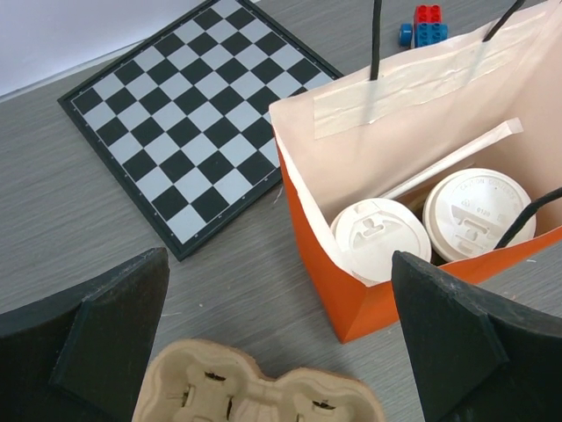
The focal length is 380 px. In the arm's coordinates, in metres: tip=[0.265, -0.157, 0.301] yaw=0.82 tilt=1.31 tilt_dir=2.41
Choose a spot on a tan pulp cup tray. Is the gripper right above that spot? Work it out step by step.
Tan pulp cup tray: pixel (206, 386)
Going straight down, the gripper lands at: (302, 342)
Offset right in the picture ≈ -0.093 m
Offset up in the picture ≈ -0.043 m
Picture right, in the arm's axes = (cos(yaw), sin(yaw)) = (cos(0.82), sin(0.82)) = (0.682, 0.731)
Picture up, in the arm's axes = (-sin(yaw), cos(yaw)) = (-0.731, 0.682)
Move = offset right × picture right + offset up × picture up = -0.093 × (0.682, 0.731) + (-0.043) × (-0.731, 0.682) = (-0.032, -0.097) m
Target = tip + move = (0.265, -0.157) + (-0.032, -0.097) = (0.233, -0.254) m
Distance to move = √((-0.032)² + (-0.097)²) = 0.102 m
Lined up (within 0.02 m)? 0.102 ≥ 0.02, so no
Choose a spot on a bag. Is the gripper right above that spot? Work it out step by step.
Bag: pixel (560, 74)
Going straight down, the gripper lands at: (302, 342)
Offset right in the picture ≈ 0.189 m
Offset up in the picture ≈ 0.151 m
Picture right, in the arm's axes = (cos(yaw), sin(yaw)) = (cos(0.82), sin(0.82)) = (0.682, 0.731)
Picture up, in the arm's axes = (-sin(yaw), cos(yaw)) = (-0.731, 0.682)
Move = offset right × picture right + offset up × picture up = 0.189 × (0.682, 0.731) + 0.151 × (-0.731, 0.682) = (0.019, 0.241) m
Target = tip + move = (0.265, -0.157) + (0.019, 0.241) = (0.284, 0.084) m
Distance to move = √(0.019² + 0.241²) = 0.242 m
Lined up (within 0.02 m)? 0.242 ≥ 0.02, so no
